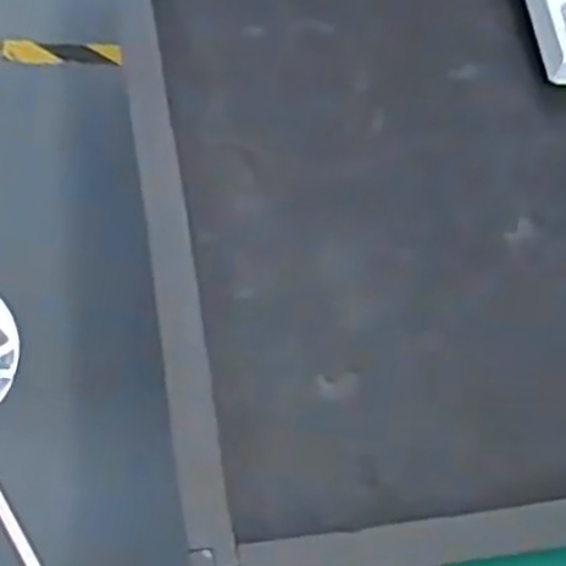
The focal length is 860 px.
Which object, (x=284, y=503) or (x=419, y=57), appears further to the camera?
(x=419, y=57)

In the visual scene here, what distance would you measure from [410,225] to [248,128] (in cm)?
9.3

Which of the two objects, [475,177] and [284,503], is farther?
[475,177]

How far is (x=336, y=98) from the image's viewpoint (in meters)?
0.444

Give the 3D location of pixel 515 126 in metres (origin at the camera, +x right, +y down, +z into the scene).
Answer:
(0.120, -0.080, 0.453)

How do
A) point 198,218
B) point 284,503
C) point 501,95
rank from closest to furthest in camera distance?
point 284,503
point 198,218
point 501,95

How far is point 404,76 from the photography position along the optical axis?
0.457 metres

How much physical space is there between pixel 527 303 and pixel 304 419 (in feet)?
0.392

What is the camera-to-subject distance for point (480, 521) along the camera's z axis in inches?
13.68

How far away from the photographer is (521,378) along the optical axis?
38.3cm

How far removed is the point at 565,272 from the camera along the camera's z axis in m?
0.412

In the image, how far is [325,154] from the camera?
1.402ft

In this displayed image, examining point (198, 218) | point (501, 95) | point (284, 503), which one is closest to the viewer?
point (284, 503)

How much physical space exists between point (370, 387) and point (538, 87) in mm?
198

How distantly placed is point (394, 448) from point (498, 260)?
107mm

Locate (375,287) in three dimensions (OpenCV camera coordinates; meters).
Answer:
(0.042, 0.002, 0.397)

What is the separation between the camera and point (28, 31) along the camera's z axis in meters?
1.459

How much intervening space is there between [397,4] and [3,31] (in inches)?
44.40

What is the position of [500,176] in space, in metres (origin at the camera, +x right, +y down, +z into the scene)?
(0.109, -0.053, 0.437)

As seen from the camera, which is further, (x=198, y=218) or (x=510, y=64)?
(x=510, y=64)

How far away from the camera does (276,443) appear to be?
363mm

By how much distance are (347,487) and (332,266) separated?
104mm

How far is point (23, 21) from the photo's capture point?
4.800ft
